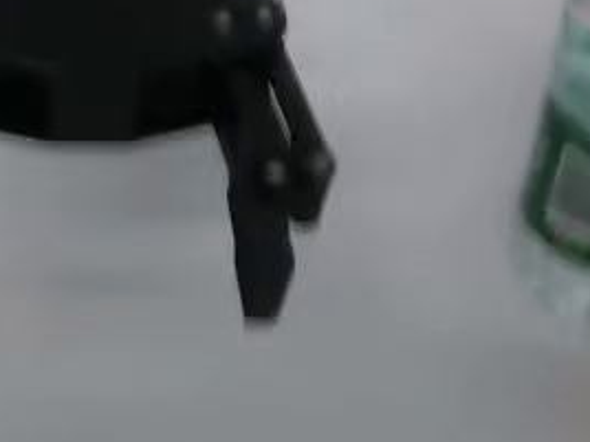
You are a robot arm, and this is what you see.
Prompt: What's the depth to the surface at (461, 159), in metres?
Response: Looks like 0.53 metres.

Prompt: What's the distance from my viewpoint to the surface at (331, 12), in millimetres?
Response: About 585 millimetres.

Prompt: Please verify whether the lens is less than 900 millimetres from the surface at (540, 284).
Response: Yes.

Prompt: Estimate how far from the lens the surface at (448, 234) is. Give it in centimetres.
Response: 50 centimetres, roughly.

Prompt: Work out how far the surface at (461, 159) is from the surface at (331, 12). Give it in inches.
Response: Approximately 4 inches.

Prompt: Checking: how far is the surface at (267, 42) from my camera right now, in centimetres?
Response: The surface at (267, 42) sits about 30 centimetres away.

